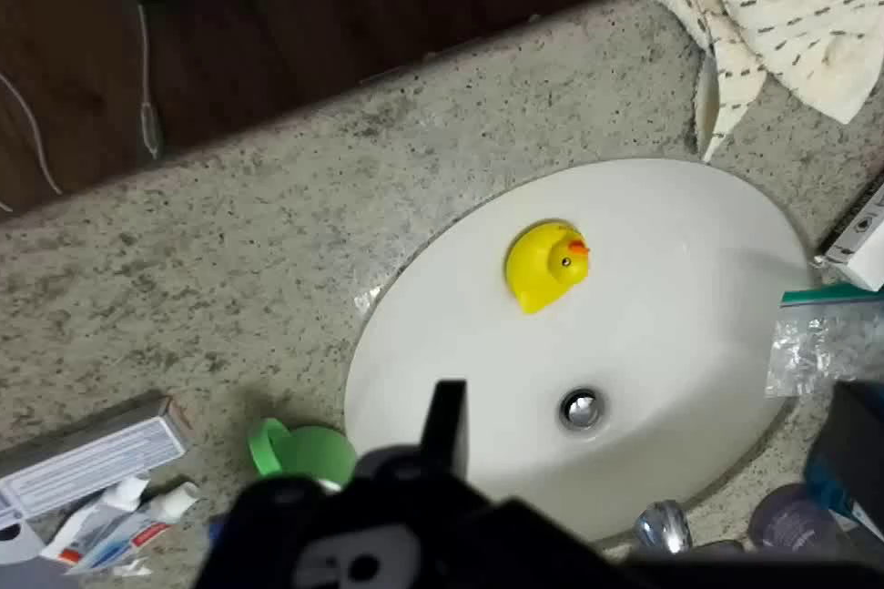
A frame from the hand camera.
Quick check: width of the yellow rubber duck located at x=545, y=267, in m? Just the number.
0.069

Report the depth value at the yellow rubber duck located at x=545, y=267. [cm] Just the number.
52.5

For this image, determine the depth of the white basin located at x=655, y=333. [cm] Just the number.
59.1

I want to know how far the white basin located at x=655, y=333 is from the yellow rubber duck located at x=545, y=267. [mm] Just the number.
130

